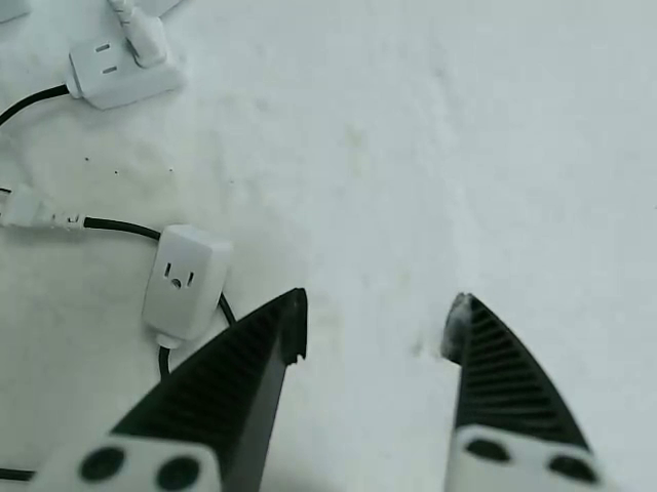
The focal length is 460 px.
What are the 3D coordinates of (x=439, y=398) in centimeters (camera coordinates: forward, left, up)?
(21.5, -4.7, -7.0)

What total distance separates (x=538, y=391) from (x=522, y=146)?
162 mm

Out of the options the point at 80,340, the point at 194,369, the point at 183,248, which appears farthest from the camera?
the point at 80,340

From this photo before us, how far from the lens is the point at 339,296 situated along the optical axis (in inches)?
8.71

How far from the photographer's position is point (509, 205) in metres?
0.222

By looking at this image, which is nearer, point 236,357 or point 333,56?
point 236,357

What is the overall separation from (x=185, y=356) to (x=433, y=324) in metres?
0.119

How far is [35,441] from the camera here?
222 millimetres

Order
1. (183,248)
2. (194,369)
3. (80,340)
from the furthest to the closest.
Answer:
(80,340)
(183,248)
(194,369)

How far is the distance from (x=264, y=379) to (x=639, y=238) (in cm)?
19.8

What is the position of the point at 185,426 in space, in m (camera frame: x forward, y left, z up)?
(0.083, 0.027, -0.032)

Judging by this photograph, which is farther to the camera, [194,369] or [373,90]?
[373,90]

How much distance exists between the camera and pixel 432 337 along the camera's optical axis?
0.714ft

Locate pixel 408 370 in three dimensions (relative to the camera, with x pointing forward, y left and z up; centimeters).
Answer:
(21.7, -3.3, -5.8)

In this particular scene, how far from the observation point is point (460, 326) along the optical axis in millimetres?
119

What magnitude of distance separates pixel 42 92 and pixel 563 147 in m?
0.259

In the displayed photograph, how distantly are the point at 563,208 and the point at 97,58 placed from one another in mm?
237

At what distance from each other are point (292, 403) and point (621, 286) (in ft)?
0.535

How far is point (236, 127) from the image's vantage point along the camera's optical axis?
0.231 meters

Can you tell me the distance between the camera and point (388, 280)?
22.1 centimetres

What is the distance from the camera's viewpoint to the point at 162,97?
0.234 meters

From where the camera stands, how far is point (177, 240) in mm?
201

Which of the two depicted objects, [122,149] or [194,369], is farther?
[122,149]
